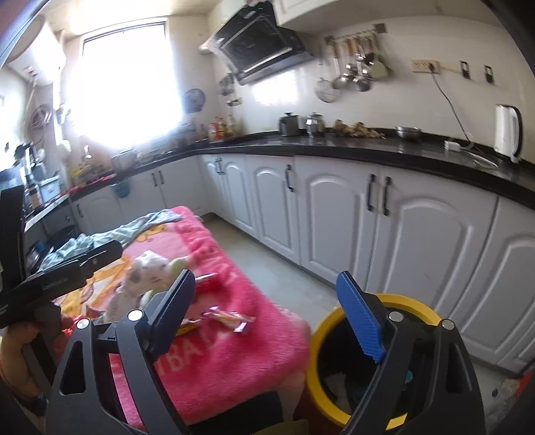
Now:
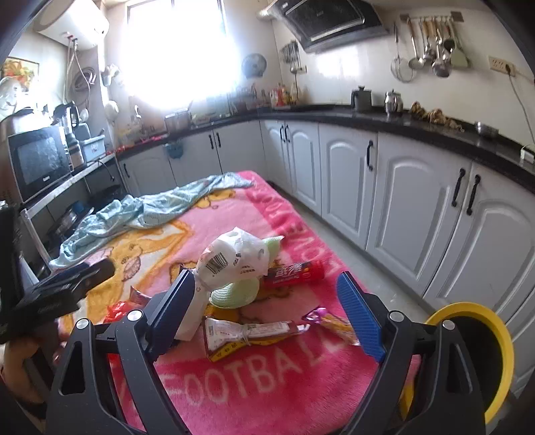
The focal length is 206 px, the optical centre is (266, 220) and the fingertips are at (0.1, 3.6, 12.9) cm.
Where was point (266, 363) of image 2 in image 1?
[177, 350]
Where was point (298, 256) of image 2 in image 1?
[207, 272]
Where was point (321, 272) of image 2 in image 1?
[219, 281]
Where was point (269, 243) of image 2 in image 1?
[176, 261]
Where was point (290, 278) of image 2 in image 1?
[197, 287]
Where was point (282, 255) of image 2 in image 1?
[195, 272]
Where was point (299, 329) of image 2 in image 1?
[194, 322]
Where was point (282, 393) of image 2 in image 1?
[187, 370]
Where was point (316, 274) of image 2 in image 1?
[214, 283]
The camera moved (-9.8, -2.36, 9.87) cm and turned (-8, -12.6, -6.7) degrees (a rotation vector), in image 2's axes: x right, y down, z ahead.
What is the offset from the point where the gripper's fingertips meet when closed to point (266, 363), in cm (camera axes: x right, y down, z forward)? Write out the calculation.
Same point in image 1: (177, 350)
Lens distortion: significant, but it mostly cancels in the depth
With the camera's turn undone = (177, 350) rotated by (8, 12.6, 6.7) degrees = (220, 299)
Parallax in y = 299 - 363 = -64 px
Pixels from centre = 299 - 220 = 79 px
Depth = (focal length * move down - pixels from centre * move ahead) / parallax = (206 * (-2.36) - 79 * 9.87) / (-64) = (-486.16 - 779.73) / (-64) = -1265.89 / (-64) = 19.8 cm
Right of the camera ≈ 0.1 cm
Down from the camera ≈ 16.8 cm
Offset = (right, down, depth) - fingertips = (0.1, 16.8, 19.8) - (0.1, 3.6, 12.9) = (0.0, 13.2, 6.9) cm
Between the fingers? no
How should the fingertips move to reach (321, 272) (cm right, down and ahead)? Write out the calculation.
Same point in image 1: (219, 281)
Lens distortion: too large to triangulate
Estimated depth ≈ 29.3 cm
Right of the camera ≈ 8.3 cm
Down from the camera ≈ 7.8 cm
Offset = (right, down, depth) - fingertips = (8.3, 7.8, 29.3) - (0.1, 3.6, 12.9) = (8.2, 4.2, 16.4) cm
Between the fingers? no
